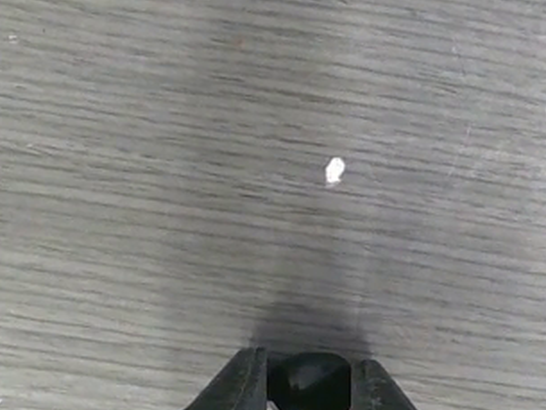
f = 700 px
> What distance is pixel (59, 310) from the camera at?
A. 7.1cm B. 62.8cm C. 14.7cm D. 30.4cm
C
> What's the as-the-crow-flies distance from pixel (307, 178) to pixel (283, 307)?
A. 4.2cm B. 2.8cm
B
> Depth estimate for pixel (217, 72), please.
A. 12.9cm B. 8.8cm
A
